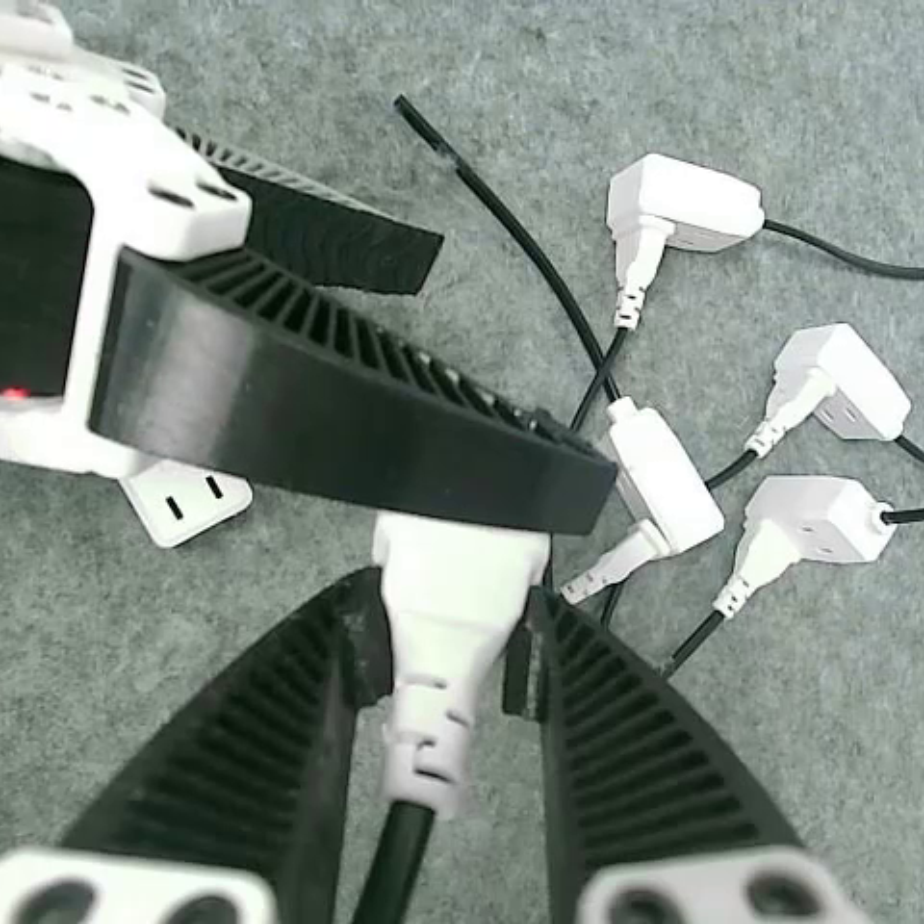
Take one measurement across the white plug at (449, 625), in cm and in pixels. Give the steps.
Physical size ≈ 3.8 cm
Endpoints: (424, 807), (463, 527)
Size in the image = √((463 − 424)² + (807 − 527)²) = 283 px
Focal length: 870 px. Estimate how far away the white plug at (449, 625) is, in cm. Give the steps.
Depth = focal length × physical size ÷ size in the image = 870 × 3.8 ÷ 283 = 11.7 cm
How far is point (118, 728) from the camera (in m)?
0.257
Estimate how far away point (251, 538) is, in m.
0.273
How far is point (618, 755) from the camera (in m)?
0.096
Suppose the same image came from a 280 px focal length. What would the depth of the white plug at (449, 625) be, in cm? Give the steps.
Depth = focal length × physical size ÷ size in the image = 280 × 3.8 ÷ 283 = 3.8 cm
